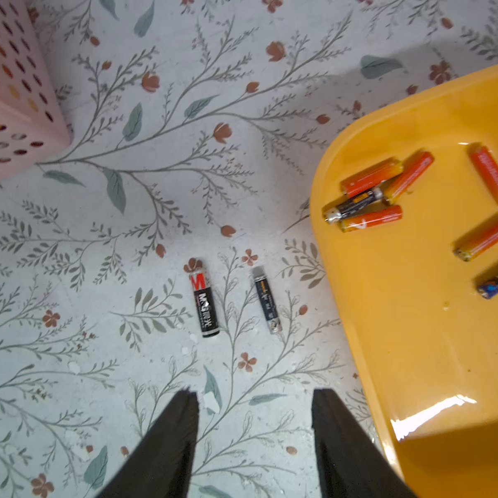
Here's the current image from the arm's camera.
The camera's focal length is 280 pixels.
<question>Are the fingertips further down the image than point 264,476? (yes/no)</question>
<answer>No.</answer>
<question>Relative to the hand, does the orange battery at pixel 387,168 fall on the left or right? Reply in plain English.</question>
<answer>To center on the orange battery at pixel 387,168, the arm must translate right.</answer>
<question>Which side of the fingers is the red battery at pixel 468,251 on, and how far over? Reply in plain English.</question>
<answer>Lining my fingers up with the red battery at pixel 468,251 takes a sideways move of 144 millimetres to the right.</answer>
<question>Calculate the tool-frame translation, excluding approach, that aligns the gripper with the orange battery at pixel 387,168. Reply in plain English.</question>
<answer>In the gripper frame, pointing the fingers straight at the orange battery at pixel 387,168 calls for a shift of 91 millimetres to the right and 43 millimetres up.</answer>
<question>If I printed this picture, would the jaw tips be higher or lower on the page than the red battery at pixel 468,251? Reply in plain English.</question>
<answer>In the picture, the jaw tips appear lower than the red battery at pixel 468,251.</answer>
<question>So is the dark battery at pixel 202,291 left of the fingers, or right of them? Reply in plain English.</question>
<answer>The dark battery at pixel 202,291 lies to the gripper's left.</answer>
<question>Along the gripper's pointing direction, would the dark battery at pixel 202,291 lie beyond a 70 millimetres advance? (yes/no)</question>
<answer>Yes.</answer>
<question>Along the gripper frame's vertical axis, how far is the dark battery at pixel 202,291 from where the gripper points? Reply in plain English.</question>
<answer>In the end effector's frame, the vertical correction needed to align with the dark battery at pixel 202,291 is 36 millimetres down.</answer>
